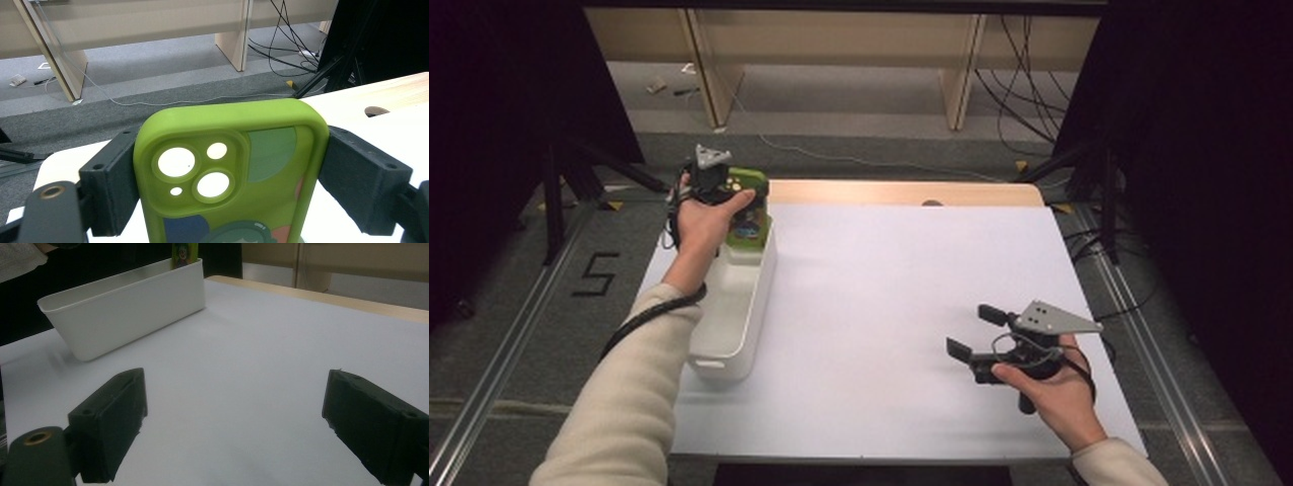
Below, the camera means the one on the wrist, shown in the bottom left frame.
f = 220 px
true length of the bin @ (127, 304) (cm): 25.7
the bin @ (127, 304) observed depth (cm): 35.1
true distance the bin @ (127, 304) to the case @ (182, 254) (cm): 15.6
